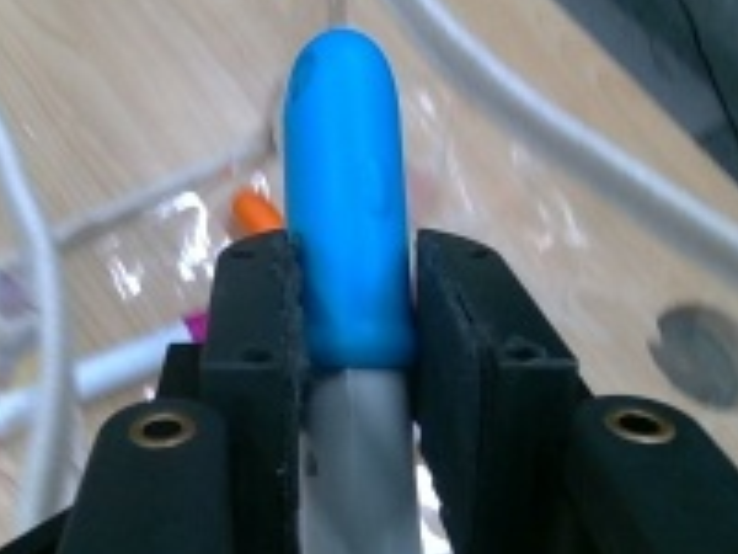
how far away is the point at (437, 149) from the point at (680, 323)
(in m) 0.133 m
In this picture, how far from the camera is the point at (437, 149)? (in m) 0.383 m
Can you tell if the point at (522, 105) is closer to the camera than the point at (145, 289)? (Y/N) Y
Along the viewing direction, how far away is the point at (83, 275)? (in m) 0.313 m
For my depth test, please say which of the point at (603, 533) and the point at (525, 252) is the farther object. the point at (525, 252)
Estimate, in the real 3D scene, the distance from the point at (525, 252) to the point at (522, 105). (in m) 0.240 m
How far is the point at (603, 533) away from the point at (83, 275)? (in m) 0.282 m
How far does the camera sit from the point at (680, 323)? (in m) 0.371 m
